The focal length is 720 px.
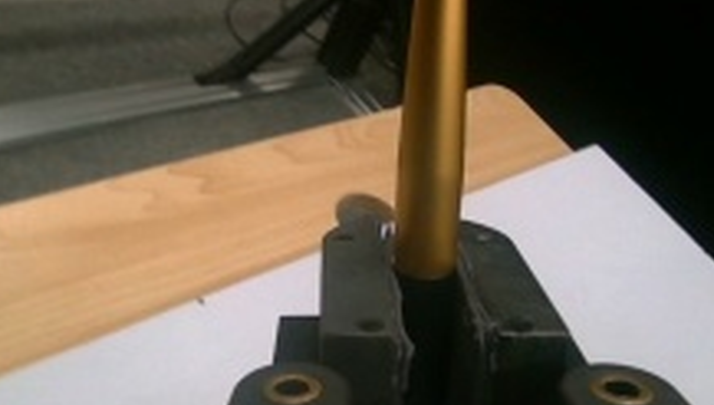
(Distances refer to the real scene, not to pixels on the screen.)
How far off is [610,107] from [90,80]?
1.010m

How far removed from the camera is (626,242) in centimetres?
54.5

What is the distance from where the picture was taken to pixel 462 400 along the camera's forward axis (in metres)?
0.086

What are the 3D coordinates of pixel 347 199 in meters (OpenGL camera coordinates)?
(-0.007, 0.001, -0.482)

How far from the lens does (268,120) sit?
1.589 metres

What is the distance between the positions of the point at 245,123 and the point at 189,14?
36.1 cm

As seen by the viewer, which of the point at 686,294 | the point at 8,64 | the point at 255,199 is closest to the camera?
the point at 255,199

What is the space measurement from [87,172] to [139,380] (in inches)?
41.59

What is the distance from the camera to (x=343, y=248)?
10.1 centimetres

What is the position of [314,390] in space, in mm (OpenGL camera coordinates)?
(-4, -19, -72)

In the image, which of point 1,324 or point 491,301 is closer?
point 491,301

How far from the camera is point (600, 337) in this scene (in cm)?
46.0

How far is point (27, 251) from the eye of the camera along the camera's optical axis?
1.173ft

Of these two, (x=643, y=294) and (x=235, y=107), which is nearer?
(x=643, y=294)

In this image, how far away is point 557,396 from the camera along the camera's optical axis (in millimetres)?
73

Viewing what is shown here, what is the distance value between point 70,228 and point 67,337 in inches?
2.69

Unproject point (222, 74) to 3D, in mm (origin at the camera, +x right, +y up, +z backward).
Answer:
(-297, 278, -1599)

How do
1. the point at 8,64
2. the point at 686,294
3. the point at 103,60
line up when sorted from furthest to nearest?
the point at 103,60 > the point at 8,64 > the point at 686,294

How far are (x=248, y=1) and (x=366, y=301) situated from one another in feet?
6.150

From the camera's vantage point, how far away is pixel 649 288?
0.518 meters

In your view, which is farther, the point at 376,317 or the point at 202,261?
the point at 202,261

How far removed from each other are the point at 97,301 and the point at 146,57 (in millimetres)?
1303

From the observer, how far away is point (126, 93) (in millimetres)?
1444
